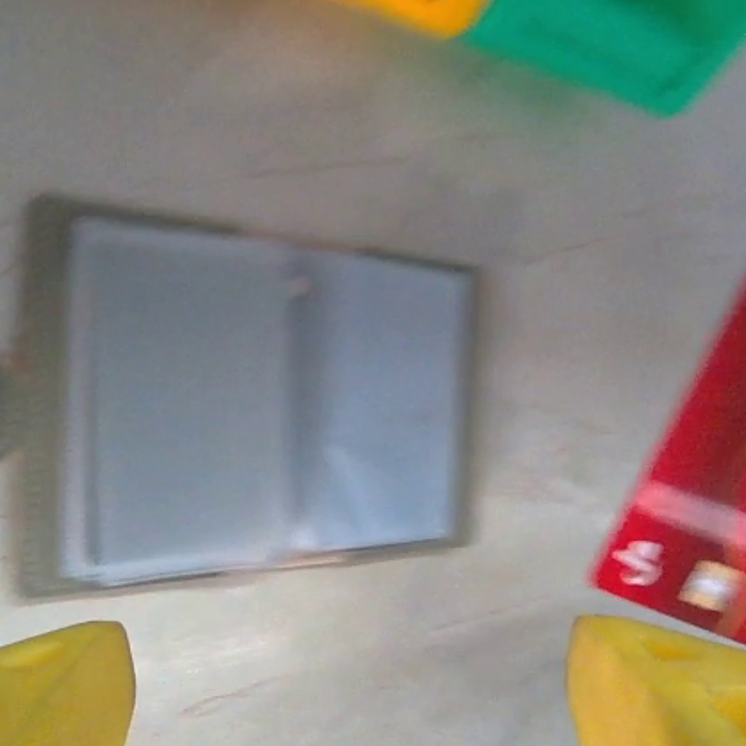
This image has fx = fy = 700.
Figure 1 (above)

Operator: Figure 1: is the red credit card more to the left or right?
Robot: right
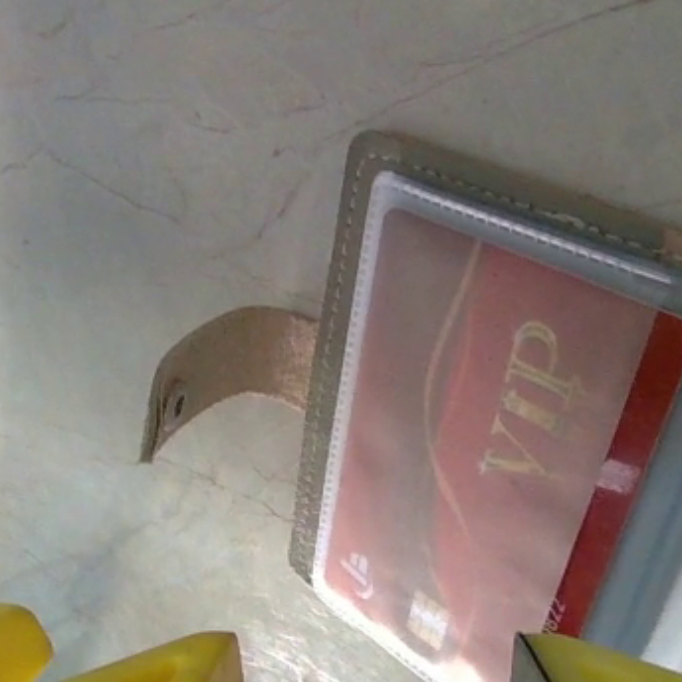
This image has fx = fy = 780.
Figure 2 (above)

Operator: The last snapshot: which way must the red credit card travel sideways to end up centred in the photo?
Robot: left
